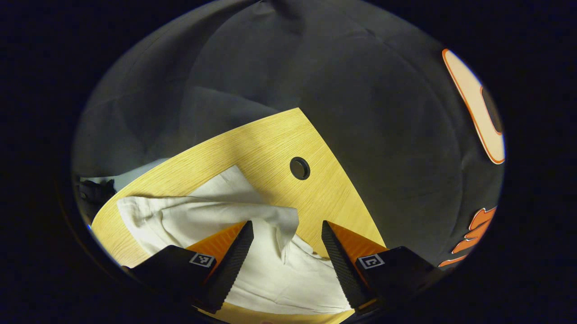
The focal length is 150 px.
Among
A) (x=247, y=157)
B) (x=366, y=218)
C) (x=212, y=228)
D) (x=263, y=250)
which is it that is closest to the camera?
(x=212, y=228)

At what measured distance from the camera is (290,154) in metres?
0.311

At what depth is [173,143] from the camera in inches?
15.95

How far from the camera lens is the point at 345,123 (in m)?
0.312

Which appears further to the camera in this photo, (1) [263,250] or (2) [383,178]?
(2) [383,178]

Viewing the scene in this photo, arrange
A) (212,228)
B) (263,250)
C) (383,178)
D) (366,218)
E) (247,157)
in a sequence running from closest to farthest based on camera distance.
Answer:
(212,228), (263,250), (247,157), (383,178), (366,218)

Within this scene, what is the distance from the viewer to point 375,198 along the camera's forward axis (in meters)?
0.365

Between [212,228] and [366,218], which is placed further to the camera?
[366,218]

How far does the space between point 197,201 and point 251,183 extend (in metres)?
0.098

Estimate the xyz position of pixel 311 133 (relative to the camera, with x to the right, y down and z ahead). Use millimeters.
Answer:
(64, -94, 382)

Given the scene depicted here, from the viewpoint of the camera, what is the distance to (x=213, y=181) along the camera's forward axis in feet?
0.633

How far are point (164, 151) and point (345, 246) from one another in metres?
0.671

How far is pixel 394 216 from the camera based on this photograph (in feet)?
1.127

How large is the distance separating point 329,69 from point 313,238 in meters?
0.416

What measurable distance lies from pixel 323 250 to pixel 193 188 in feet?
0.971

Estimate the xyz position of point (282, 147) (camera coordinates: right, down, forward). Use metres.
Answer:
(-0.012, -0.041, 0.305)

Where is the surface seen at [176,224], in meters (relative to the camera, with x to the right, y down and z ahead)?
(-0.134, 0.083, 0.121)

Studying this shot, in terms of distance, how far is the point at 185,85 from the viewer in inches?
9.39

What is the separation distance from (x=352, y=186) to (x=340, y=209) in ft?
0.330

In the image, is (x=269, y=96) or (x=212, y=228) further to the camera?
(x=269, y=96)

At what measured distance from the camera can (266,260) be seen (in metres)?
0.186

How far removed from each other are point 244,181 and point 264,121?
0.533 feet

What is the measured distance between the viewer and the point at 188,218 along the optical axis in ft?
0.428
